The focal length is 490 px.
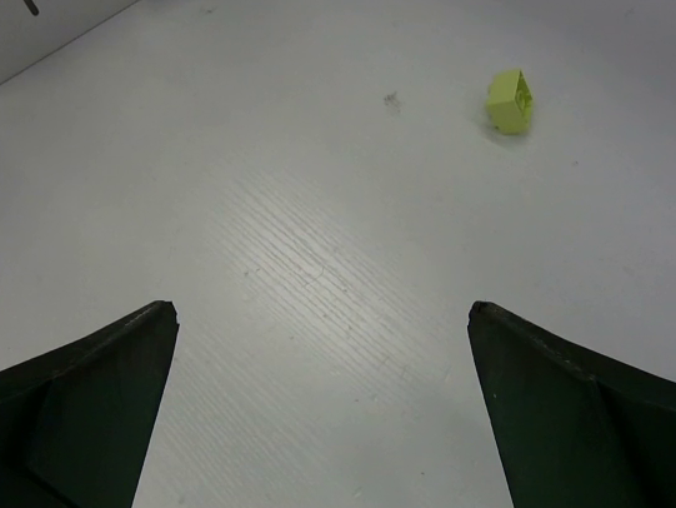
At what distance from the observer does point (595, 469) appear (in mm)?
82

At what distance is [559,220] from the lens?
0.332m

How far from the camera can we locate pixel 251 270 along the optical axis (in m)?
0.318

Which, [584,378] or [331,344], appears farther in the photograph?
[331,344]

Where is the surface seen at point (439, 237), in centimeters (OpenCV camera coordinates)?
(6.7, -1.1, 32.8)

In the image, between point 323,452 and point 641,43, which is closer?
point 323,452

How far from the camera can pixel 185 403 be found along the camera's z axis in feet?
0.922

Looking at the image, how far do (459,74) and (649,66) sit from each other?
0.497 feet

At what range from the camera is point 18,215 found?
1.107ft

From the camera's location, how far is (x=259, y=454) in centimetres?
26.9

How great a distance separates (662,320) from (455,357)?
0.422ft

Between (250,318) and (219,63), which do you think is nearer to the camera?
(250,318)

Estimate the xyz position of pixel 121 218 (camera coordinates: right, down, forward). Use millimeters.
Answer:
(-151, -25, 336)

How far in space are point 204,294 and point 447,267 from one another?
0.156 metres

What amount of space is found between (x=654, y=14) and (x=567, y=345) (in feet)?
1.463

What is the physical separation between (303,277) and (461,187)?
128mm

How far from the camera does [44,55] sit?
0.407m

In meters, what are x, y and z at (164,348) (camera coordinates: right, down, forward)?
(-0.050, 0.027, 0.140)

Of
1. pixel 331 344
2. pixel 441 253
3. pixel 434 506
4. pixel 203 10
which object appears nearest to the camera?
pixel 434 506

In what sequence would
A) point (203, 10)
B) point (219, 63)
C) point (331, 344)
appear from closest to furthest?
point (331, 344) < point (219, 63) < point (203, 10)

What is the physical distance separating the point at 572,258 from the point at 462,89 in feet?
0.512

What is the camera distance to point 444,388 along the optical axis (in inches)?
11.19

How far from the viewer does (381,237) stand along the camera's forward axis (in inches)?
12.91
